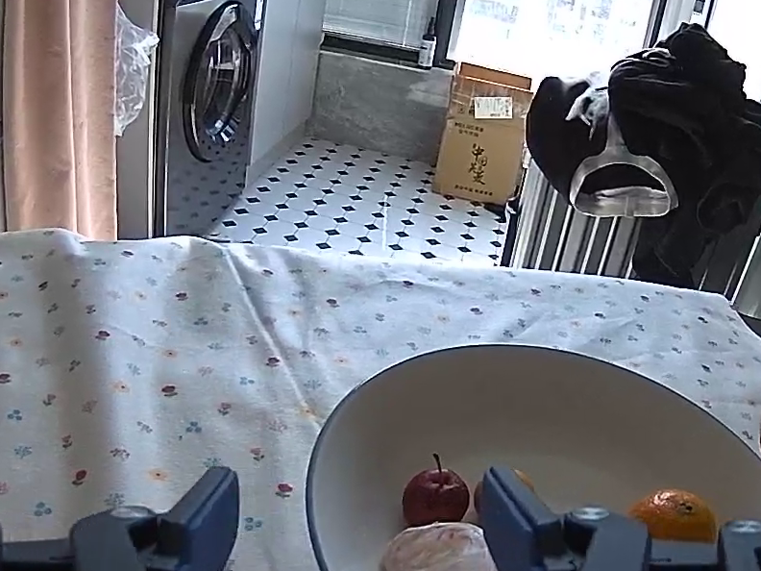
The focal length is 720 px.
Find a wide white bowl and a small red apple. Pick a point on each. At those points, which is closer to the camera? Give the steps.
Wide white bowl: pixel (592, 432), depth: about 32.2 cm
Small red apple: pixel (431, 496), depth: about 26.8 cm
Depths: 26.8 < 32.2
Closer: small red apple
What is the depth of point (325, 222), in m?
2.22
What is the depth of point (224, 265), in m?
0.43
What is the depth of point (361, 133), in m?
2.83
